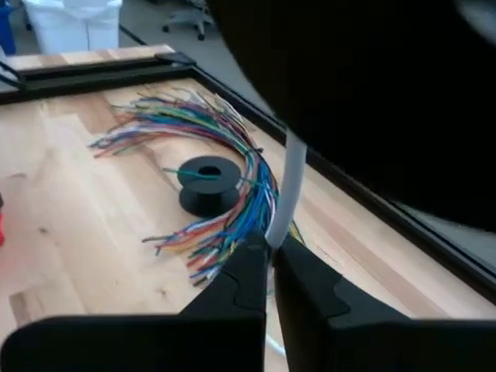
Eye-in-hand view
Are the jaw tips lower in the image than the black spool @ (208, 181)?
Yes
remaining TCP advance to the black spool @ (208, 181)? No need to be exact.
9 in
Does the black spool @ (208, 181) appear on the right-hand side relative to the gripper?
No
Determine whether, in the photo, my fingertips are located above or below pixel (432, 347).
Above
